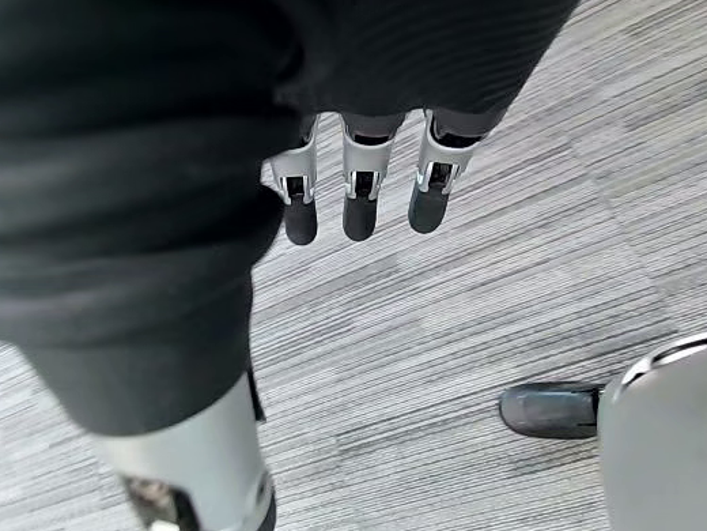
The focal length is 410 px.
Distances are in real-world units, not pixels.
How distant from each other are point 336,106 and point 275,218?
37 mm

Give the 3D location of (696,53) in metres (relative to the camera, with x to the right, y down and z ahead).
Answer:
(0.468, -0.289, 0.576)

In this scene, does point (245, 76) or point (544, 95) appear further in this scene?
point (544, 95)

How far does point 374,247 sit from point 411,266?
6.8cm

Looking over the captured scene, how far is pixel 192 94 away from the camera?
43mm

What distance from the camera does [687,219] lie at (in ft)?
1.750

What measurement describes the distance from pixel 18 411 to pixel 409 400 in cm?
88.2

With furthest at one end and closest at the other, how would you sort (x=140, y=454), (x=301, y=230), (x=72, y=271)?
(x=301, y=230) > (x=140, y=454) > (x=72, y=271)

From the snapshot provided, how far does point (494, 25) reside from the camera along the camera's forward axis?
6.8 centimetres

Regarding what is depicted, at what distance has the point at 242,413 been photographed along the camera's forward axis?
3.08 inches

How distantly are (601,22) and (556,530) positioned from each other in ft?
2.315

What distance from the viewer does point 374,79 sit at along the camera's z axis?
7.8cm

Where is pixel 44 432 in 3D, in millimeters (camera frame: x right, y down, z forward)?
(-652, 352, 833)

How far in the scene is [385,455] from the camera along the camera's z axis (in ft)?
1.953

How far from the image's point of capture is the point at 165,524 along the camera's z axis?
0.251 ft

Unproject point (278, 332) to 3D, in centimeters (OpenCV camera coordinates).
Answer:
(-12.8, 11.5, 69.1)

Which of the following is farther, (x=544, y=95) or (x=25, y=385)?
(x=25, y=385)

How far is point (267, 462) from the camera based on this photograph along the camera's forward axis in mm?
650

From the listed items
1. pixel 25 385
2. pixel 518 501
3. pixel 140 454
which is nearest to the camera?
pixel 140 454

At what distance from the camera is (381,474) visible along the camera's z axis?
1.941 ft

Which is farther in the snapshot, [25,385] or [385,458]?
[25,385]

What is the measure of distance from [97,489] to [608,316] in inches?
35.66

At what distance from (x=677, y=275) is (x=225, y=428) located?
61.7 centimetres
